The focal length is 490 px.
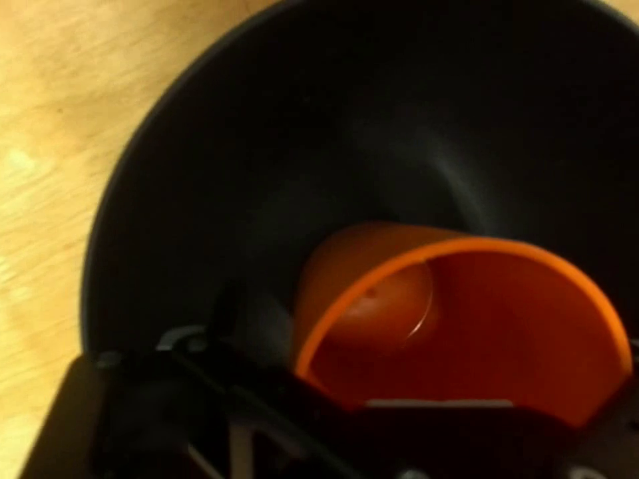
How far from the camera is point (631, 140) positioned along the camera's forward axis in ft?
0.452

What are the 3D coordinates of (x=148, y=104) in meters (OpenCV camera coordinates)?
(-0.060, -0.047, 0.168)

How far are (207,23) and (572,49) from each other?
0.366 ft

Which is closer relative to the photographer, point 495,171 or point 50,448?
point 50,448

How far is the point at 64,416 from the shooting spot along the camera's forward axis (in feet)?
0.284

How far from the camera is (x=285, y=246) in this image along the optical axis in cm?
17.9

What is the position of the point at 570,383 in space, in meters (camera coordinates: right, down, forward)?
(0.066, 0.038, 0.134)

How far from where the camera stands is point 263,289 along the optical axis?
179 mm

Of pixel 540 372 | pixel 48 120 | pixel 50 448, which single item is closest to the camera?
pixel 50 448

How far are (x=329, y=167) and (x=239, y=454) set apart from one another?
0.106m

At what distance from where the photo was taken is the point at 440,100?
165mm

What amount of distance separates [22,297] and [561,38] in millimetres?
193

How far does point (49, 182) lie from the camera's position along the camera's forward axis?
0.554 feet

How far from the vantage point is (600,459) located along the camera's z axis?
7.4cm

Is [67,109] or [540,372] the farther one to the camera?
[67,109]

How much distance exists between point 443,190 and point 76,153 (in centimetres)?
13.2

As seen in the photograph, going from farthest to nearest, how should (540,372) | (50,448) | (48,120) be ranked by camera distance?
1. (48,120)
2. (540,372)
3. (50,448)

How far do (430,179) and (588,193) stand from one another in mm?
49

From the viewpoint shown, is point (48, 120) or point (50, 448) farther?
point (48, 120)

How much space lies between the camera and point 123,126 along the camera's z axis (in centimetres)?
16.8

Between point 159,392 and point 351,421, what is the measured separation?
4.9 centimetres

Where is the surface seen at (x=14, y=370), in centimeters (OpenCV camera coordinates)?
(-11.7, 5.0, 18.1)

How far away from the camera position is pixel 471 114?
165mm
